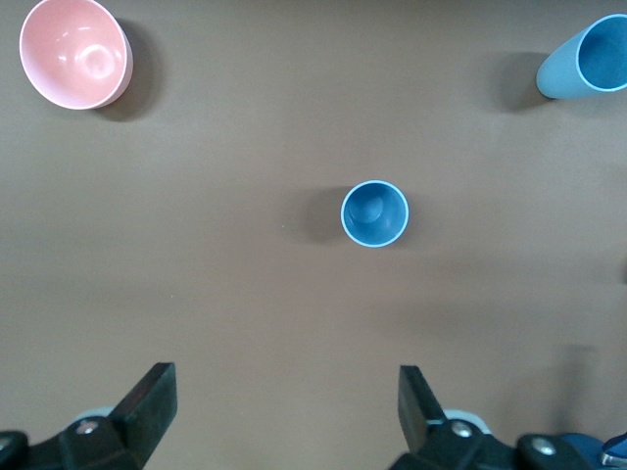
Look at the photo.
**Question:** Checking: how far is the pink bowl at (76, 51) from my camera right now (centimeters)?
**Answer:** Its depth is about 50.6 cm.

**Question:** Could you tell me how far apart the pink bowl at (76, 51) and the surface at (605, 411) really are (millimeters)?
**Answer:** 941 mm or so.

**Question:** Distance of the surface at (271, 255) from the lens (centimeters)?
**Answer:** Close to 56.3 cm.

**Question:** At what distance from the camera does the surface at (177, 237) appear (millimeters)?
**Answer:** 563 mm.

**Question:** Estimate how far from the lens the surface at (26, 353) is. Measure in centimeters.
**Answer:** Looks like 60.4 cm.

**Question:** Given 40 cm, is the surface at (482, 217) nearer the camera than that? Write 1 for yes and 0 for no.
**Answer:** 0

